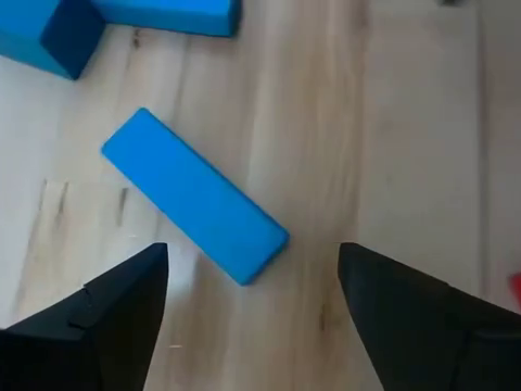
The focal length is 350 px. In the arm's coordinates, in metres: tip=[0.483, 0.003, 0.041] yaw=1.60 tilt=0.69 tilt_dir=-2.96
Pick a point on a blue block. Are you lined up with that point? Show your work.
Blue block: pixel (237, 234)
Where the gripper would land if lowered vertically: (256, 266)
Error right in the image ~ -0.007 m
Error up in the image ~ 0.012 m
Image right, in the arm's axes = (cos(yaw), sin(yaw)) = (cos(1.60), sin(1.60)) = (-0.029, 1.000)
Image up, in the arm's axes = (-sin(yaw), cos(yaw)) = (-1.000, -0.029)
Move = error right * image right + error up * image up = -0.007 * (-0.029, 1.000) + 0.012 * (-1.000, -0.029) = (-0.012, -0.007) m
Target = tip + move = (0.483, 0.003) + (-0.012, -0.007) = (0.471, -0.004) m
Distance to move = sqrt((-0.012)**2 + (-0.007)**2) = 0.014 m
Lined up (within 0.02 m)? 0.014 < 0.02, so yes
